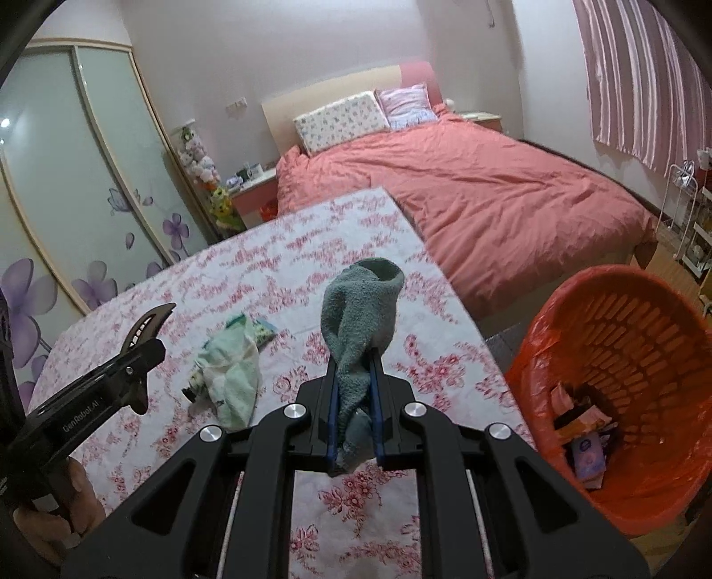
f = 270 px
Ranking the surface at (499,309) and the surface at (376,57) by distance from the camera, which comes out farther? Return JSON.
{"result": "surface at (376,57)"}
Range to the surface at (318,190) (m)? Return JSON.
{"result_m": 1.24}
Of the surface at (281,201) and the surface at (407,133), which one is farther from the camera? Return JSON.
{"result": "surface at (407,133)"}
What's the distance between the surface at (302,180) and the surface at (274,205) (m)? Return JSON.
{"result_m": 0.58}
